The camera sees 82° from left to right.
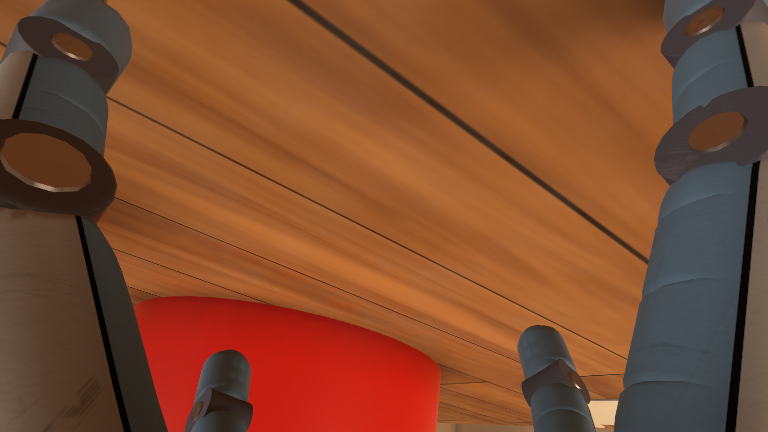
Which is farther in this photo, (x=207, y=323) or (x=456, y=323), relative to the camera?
(x=207, y=323)

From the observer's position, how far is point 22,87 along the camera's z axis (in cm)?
6.7

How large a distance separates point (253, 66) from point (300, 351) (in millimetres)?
270

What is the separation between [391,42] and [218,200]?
0.140 meters

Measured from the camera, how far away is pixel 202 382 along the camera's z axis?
15.7 cm

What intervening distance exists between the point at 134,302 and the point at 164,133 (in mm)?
322

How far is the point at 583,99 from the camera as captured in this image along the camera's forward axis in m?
0.136

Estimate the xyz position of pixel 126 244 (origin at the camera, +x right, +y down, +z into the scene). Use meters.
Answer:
(-0.178, 0.020, 0.304)

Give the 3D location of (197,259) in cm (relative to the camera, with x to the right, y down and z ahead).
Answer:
(-13.1, 3.1, 30.8)

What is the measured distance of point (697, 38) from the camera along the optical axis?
81 millimetres

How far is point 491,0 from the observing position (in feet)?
0.372

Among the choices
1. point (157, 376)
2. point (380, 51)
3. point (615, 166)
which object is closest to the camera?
point (380, 51)

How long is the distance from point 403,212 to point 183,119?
0.103 metres

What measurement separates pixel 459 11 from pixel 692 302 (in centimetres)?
9.5

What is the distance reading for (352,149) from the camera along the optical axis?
0.175 metres

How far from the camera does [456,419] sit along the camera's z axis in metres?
0.830

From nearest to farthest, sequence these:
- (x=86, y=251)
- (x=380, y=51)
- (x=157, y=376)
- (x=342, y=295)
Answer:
(x=86, y=251) < (x=380, y=51) < (x=342, y=295) < (x=157, y=376)

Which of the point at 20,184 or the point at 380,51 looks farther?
the point at 380,51

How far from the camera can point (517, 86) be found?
5.35 inches

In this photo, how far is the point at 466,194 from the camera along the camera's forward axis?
0.190 metres

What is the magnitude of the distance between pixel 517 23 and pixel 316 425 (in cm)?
32.2

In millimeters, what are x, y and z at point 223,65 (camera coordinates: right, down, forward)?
(-54, -50, 147)

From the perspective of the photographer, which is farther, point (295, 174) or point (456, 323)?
point (456, 323)
